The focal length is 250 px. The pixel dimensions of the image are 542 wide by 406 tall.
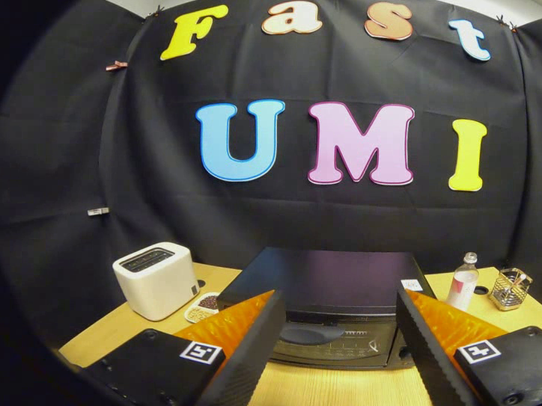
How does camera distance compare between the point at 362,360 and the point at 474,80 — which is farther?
the point at 474,80

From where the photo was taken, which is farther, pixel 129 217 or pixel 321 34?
pixel 129 217

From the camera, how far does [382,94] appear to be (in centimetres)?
70.4

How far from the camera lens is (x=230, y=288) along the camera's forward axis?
36.3 cm

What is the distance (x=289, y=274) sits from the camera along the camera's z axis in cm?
40.6

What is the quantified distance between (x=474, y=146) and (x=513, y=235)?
0.53 m

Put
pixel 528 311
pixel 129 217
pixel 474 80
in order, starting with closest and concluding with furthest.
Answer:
pixel 528 311
pixel 474 80
pixel 129 217

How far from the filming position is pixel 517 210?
0.66 meters

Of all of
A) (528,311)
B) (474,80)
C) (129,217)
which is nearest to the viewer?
(528,311)

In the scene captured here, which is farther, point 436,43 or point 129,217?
point 129,217

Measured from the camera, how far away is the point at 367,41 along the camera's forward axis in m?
0.67

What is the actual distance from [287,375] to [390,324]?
0.24m

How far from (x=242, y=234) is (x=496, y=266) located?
1120mm

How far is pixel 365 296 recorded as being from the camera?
307mm

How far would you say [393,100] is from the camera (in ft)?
2.30

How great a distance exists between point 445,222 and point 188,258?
0.86 meters

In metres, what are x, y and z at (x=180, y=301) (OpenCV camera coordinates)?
(-0.252, 0.283, 0.557)

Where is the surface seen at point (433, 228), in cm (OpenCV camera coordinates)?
(57.6, 11.4, 74.3)

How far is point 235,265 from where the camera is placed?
0.91 meters

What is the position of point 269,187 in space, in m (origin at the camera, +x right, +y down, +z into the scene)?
(-0.008, -0.060, 0.827)

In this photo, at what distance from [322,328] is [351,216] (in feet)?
1.86

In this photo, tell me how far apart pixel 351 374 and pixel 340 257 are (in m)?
0.27

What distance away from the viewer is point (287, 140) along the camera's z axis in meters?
0.79
